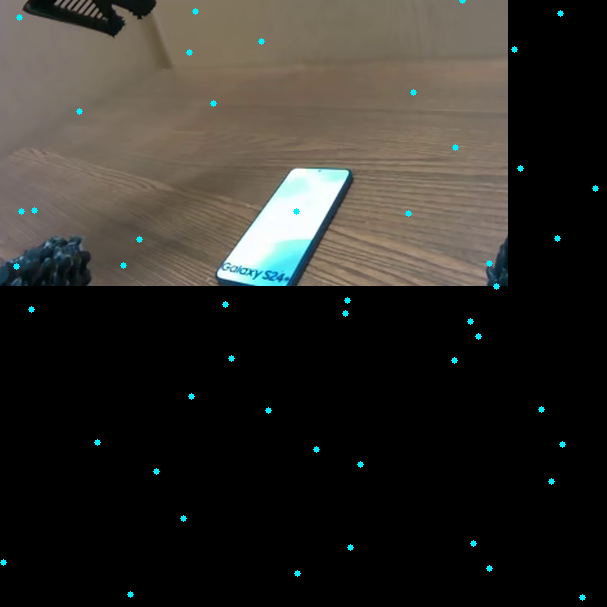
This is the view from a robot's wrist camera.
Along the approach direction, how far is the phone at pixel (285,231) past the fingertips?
approximately 9.0 inches
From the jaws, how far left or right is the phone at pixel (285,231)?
left 0.3 inches
